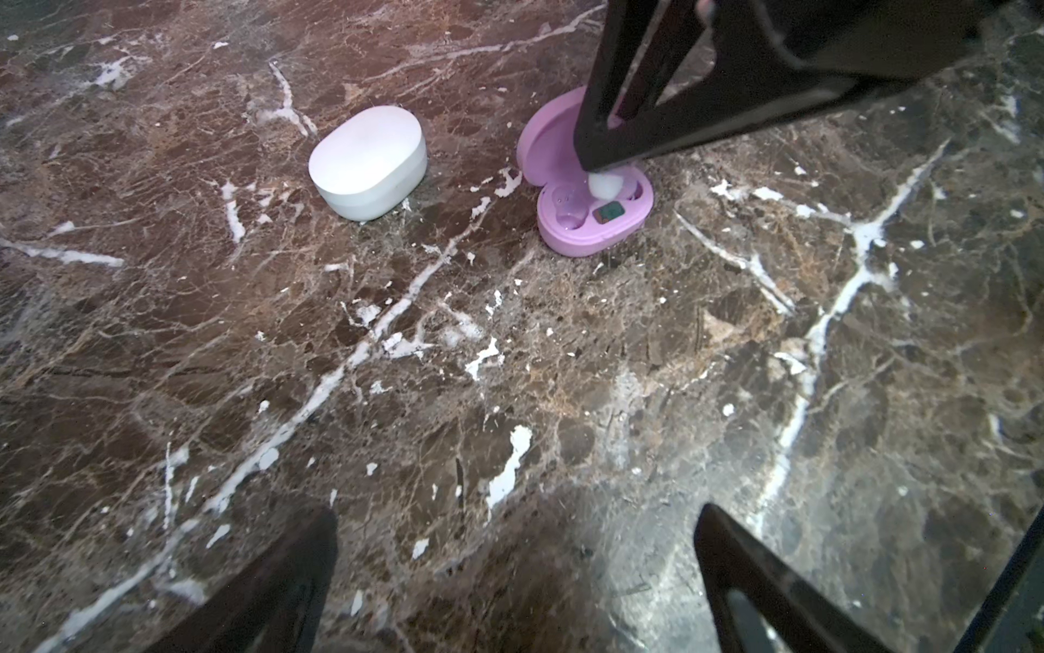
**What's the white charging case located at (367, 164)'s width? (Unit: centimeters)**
Approximately 5.7 centimeters

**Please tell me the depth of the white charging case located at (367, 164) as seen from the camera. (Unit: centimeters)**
Approximately 17.4 centimeters

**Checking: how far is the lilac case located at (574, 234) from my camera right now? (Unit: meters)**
Approximately 0.170 meters

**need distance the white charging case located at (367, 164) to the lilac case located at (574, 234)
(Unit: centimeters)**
Approximately 10.2 centimeters

